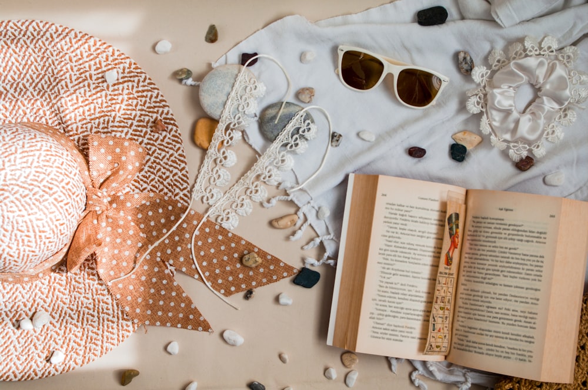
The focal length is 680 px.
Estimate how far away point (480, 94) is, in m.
0.807
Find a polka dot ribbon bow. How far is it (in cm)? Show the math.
Pixel: (141, 229)
Edge pixels: (88, 191), (229, 295)
Size in the image = sqrt((229 - 88)^2 + (295 - 191)^2) = 175 px
Physical size: about 20.2 cm
Depth = focal length * physical size / size in the image = 680 * 20.2 / 175 = 78.5 cm
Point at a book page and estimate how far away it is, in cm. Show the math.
Pixel: (403, 268)
Edge pixels: (390, 354), (415, 181)
Size in the image = sqrt((415 - 390)^2 + (354 - 181)^2) = 175 px
Physical size: about 20.2 cm
Depth = focal length * physical size / size in the image = 680 * 20.2 / 175 = 78.5 cm
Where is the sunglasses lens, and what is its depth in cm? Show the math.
Pixel: (417, 87)
Edge pixels: (396, 84), (438, 90)
Size in the image = sqrt((438 - 396)^2 + (90 - 84)^2) = 42 px
Physical size: about 5.1 cm
Depth = focal length * physical size / size in the image = 680 * 5.1 / 42 = 82.6 cm
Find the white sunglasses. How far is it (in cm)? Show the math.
Pixel: (380, 66)
Edge pixels: (338, 60), (440, 92)
Size in the image = sqrt((440 - 338)^2 + (92 - 60)^2) = 107 px
Physical size: about 12.7 cm
Depth = focal length * physical size / size in the image = 680 * 12.7 / 107 = 80.7 cm
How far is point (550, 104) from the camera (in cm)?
79.9
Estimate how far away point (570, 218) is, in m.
0.765
